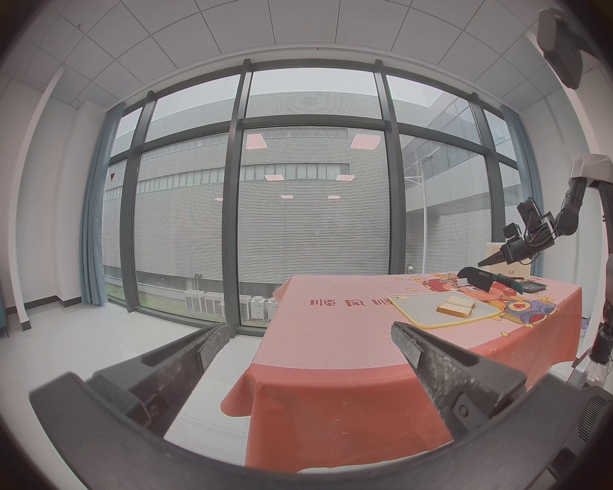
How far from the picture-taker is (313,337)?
0.28m

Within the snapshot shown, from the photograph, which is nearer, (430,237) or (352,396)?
(352,396)

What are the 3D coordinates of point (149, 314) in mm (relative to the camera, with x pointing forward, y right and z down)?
(1420, -1706, 775)

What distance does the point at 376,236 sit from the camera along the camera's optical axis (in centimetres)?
149.7

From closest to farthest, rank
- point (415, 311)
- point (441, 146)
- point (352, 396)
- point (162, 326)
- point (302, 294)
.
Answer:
point (352, 396)
point (415, 311)
point (302, 294)
point (162, 326)
point (441, 146)

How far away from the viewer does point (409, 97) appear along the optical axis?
140.1cm

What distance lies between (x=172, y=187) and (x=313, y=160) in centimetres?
147.4

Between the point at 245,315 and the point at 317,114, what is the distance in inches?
78.61

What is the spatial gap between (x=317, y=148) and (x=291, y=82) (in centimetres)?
88.5

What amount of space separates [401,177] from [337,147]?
0.63m

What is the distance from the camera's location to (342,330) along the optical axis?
30.1 centimetres

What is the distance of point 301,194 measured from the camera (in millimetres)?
1490

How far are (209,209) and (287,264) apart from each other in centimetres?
89.3

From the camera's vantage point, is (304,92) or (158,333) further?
(304,92)

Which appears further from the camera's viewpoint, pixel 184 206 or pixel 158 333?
pixel 184 206

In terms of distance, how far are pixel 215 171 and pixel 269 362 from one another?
1728mm

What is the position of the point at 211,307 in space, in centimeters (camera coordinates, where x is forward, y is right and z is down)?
(149.1, -90.5, 60.6)

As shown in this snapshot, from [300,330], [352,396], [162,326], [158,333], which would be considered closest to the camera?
[352,396]

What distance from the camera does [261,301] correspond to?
1.51 m

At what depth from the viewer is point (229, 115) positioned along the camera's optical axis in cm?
139.6

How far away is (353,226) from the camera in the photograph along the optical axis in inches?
59.03

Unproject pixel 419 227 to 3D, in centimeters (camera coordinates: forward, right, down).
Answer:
(144.5, 104.7, -15.3)

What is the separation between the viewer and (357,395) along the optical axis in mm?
171
